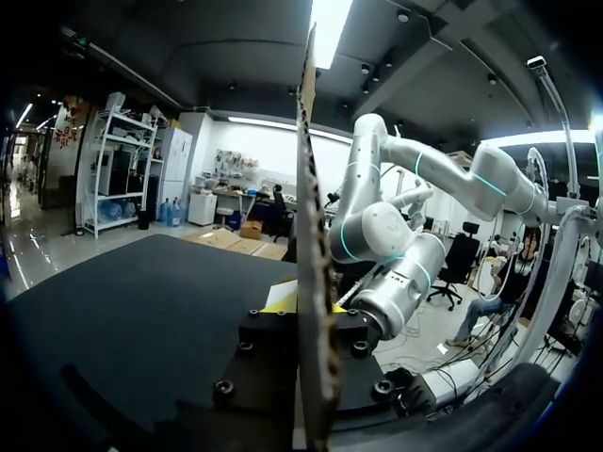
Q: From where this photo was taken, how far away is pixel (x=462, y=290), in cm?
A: 258.9 centimetres.
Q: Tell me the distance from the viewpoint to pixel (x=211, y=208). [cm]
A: 379.2 centimetres.
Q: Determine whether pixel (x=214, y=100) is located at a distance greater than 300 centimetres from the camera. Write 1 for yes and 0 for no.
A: 1
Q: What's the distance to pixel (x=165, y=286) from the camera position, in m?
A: 0.367 metres.
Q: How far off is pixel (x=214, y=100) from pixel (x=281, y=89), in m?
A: 1.751 metres.
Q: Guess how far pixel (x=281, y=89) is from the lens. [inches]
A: 156.9 inches.
